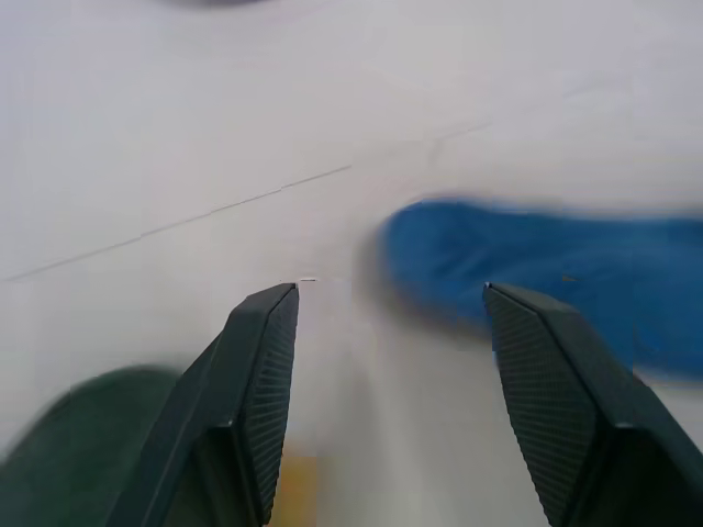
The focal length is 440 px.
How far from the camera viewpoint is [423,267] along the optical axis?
6.92 inches

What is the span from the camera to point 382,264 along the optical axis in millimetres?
180

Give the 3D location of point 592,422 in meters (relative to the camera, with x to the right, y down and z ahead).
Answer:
(0.033, 0.022, 0.059)

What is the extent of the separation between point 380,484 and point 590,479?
0.244 ft

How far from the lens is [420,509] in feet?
0.37

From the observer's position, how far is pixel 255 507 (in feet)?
0.21

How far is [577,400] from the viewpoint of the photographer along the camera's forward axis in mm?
62

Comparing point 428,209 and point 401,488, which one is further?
point 428,209

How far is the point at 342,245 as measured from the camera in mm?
191

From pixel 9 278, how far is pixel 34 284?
0.02 m

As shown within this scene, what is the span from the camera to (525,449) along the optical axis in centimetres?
7.8

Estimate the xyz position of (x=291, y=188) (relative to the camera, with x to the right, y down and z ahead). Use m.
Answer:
(-0.030, -0.039, 0.221)

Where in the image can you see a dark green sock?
[66, 440]

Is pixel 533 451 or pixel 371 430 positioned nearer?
pixel 533 451

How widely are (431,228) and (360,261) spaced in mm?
35

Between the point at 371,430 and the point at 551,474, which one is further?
the point at 371,430

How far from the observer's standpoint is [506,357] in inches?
3.48
